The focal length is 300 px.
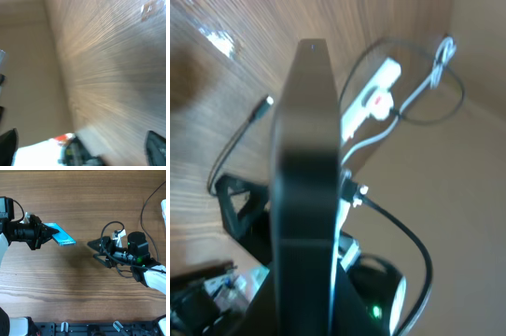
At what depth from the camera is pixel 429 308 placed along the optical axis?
2.990 feet

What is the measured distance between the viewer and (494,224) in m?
0.903

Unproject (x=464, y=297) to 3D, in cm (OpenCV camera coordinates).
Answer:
(35.6, 36.7, 89.4)

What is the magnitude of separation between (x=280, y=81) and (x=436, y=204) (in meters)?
0.719

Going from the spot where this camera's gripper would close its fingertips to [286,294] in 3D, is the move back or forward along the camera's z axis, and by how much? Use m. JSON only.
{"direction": "back", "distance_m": 0.037}

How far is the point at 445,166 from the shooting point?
957 mm

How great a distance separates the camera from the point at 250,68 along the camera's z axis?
31.1 cm

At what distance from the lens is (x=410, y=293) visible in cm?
92.5

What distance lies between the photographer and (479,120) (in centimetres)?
95.3

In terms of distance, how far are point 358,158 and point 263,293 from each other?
0.845 meters

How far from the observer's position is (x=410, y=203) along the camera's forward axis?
967 millimetres

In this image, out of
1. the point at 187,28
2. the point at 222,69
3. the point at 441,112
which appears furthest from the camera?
the point at 441,112

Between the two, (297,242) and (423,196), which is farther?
(423,196)

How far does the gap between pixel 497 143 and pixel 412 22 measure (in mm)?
530

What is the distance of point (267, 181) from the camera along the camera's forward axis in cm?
51.9

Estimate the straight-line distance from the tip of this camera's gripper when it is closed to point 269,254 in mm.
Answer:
198

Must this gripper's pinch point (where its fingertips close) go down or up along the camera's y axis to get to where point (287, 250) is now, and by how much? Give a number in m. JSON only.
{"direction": "up", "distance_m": 0.019}

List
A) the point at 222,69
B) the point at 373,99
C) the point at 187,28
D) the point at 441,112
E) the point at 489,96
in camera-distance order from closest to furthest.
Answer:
the point at 187,28
the point at 222,69
the point at 373,99
the point at 489,96
the point at 441,112

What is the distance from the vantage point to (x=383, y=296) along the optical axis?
306 millimetres

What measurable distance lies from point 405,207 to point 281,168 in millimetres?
951

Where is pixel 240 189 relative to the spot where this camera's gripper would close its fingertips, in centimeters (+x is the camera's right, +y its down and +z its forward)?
(-8.1, -1.3, 18.4)

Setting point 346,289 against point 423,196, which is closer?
point 346,289

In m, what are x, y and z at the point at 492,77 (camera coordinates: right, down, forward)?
(0.388, -0.230, 0.807)

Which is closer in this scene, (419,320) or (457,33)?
(457,33)

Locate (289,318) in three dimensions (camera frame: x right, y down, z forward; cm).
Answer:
(-1.0, 3.0, 6.0)

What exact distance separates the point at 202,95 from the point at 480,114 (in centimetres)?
87.6

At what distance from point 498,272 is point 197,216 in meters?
0.825
